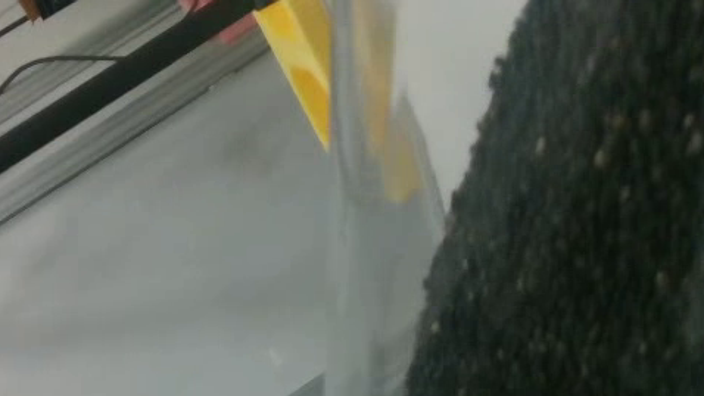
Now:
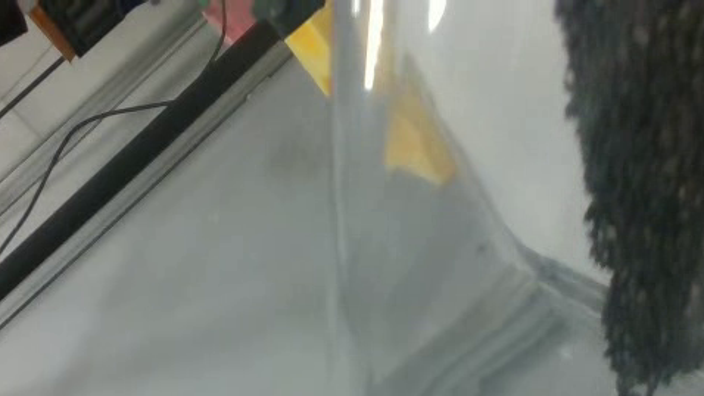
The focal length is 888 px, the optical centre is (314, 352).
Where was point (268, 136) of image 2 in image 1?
[226, 127]
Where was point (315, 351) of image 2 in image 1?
[241, 346]
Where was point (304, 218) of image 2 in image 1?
[249, 213]
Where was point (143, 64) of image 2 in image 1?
[109, 38]
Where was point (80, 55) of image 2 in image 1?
[44, 17]
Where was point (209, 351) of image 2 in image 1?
[132, 332]
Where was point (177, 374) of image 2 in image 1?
[94, 351]
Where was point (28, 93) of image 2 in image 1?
out of view
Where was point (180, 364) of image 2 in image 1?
[99, 341]
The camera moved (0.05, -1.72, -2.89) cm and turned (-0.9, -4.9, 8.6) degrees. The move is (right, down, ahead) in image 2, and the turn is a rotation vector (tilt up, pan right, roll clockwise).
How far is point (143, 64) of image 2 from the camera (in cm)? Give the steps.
In image 1: (109, 38)
Lens distortion: small
Corrected for the turn = (109, 38) rotated by (0.9, 4.9, -8.6) degrees = (142, 56)
Disparity in y = 56 - 64 = -8 px, too small to triangulate
Estimated depth ~ 379.8 cm
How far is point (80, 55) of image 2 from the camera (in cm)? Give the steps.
In image 1: (44, 17)
Lens distortion: small
Corrected for the turn = (44, 17) rotated by (0.9, 4.9, -8.6) degrees = (77, 47)
Disparity in y = 47 - 55 = -8 px, too small to triangulate
Estimated depth ~ 305.4 cm
